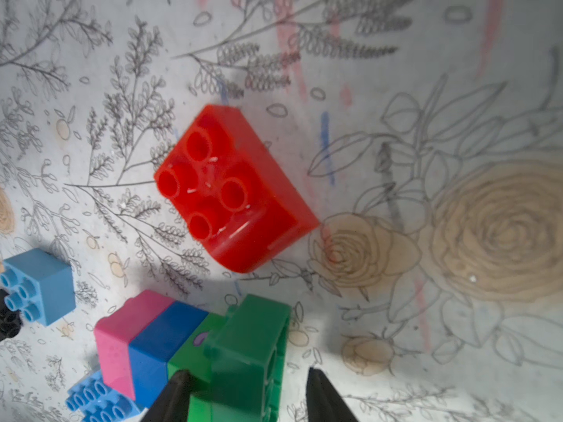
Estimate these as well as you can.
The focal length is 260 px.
How far is the red brick at (x=229, y=186) from the end effector fingertips? (in inches) Return JSON.
Answer:
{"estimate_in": 2.6}
How far is the dark green brick at (x=250, y=357) from the end effector fingertips? (in inches) Return JSON.
Answer:
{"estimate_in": 0.6}
